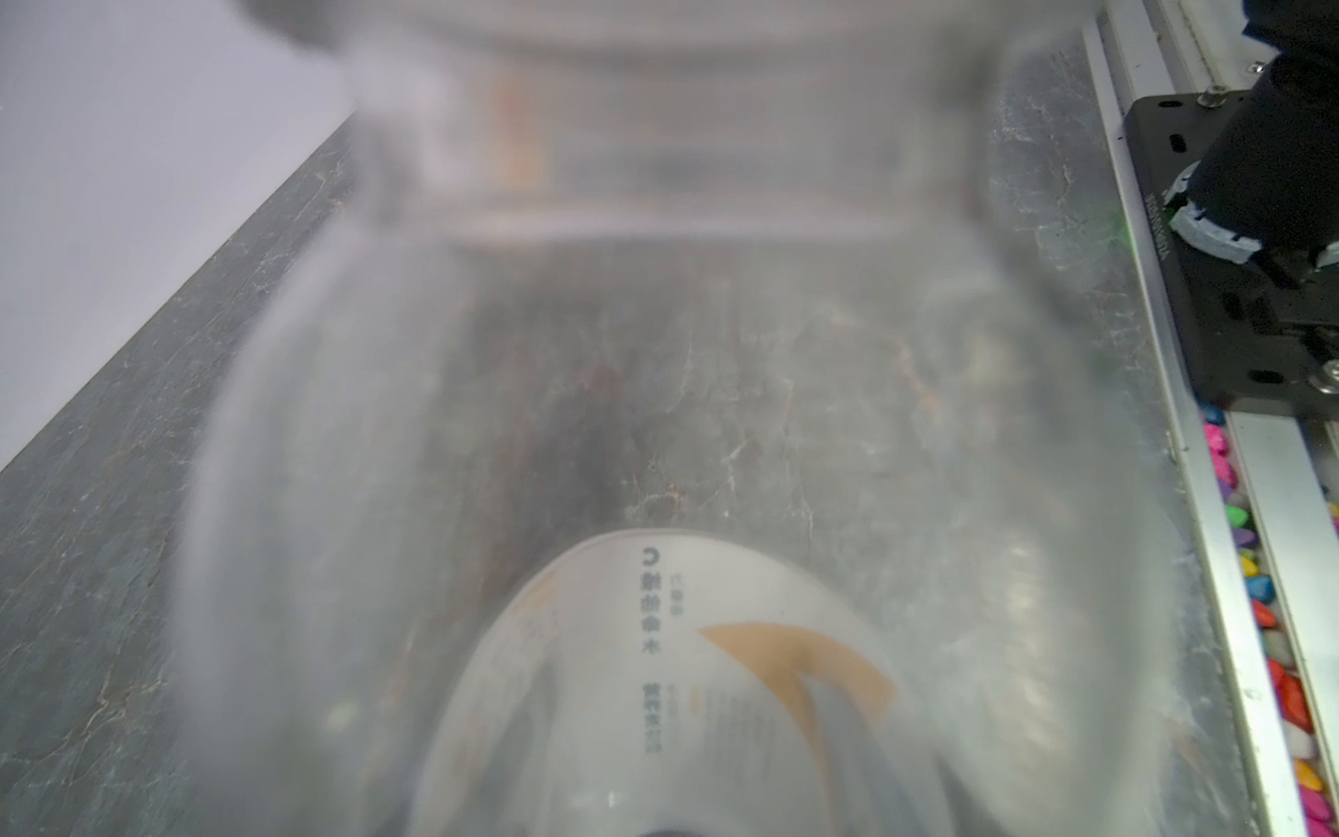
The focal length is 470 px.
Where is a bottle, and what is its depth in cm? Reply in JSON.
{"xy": [671, 524], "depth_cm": 21.4}
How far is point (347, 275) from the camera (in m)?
0.376
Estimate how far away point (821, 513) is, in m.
0.202
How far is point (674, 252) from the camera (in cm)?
30.6
